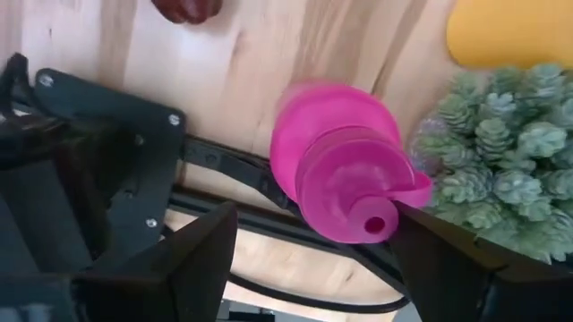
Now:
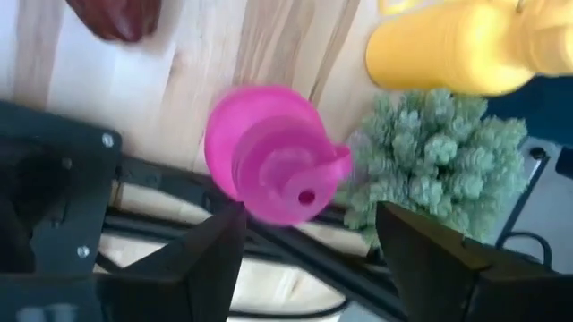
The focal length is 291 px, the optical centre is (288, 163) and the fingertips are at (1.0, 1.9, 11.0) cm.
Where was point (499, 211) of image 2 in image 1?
out of view
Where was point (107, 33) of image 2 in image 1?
[176, 15]
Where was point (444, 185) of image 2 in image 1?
[542, 183]
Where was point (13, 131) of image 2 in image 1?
[96, 109]
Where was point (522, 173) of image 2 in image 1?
out of view
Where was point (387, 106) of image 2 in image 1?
[470, 87]
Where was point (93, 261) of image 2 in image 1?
[159, 233]
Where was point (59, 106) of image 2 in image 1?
[133, 86]
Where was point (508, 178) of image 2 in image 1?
out of view
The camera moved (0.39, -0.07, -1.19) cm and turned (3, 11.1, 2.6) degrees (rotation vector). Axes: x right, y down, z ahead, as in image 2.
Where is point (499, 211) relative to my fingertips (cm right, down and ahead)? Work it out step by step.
Match in image 1: out of view, so can't triangulate
Depth by eye: about 22.0 cm
Right of the camera: about 16.2 cm
Down from the camera: about 3.7 cm
Offset = (right, down, depth) - fingertips = (16.2, 3.7, 22.0) - (1.0, 1.9, 11.0) = (15.2, 1.8, 11.0) cm
Between the fingers? no
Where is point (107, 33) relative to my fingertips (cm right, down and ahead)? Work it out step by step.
Match in image 1: (176, 15)
Lens distortion: small, but the point shifts too little to triangulate reliably
Depth by eye: about 20.4 cm
Right of the camera: about -12.8 cm
Down from the camera: about -9.3 cm
Offset = (right, down, depth) - fingertips = (-12.8, -9.3, 20.4) - (1.0, 1.9, 11.0) = (-13.8, -11.2, 9.4) cm
Between the fingers? no
